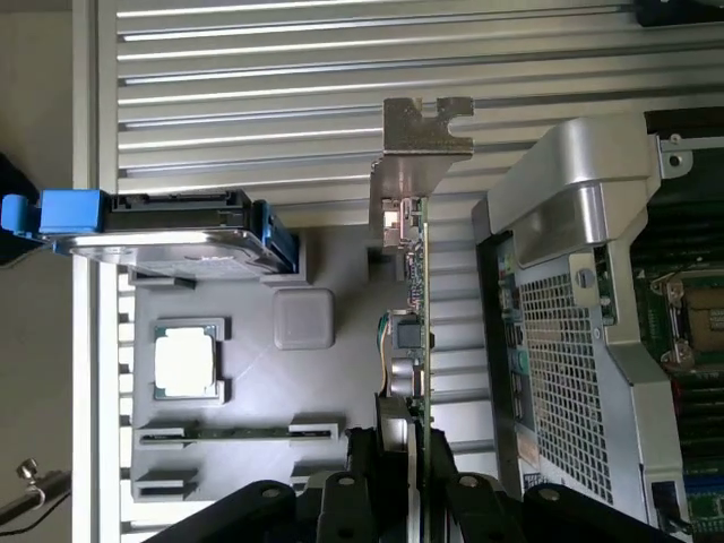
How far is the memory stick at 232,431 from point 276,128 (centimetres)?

Approximately 24.6 centimetres.

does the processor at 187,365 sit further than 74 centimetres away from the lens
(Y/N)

N

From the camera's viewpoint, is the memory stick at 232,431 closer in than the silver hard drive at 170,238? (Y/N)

N

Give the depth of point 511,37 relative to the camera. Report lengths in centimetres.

Close to 38.5 centimetres.

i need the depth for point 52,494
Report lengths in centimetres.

It's roughly 51.0 centimetres from the lens.

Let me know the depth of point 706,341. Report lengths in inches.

Maybe 13.1 inches.

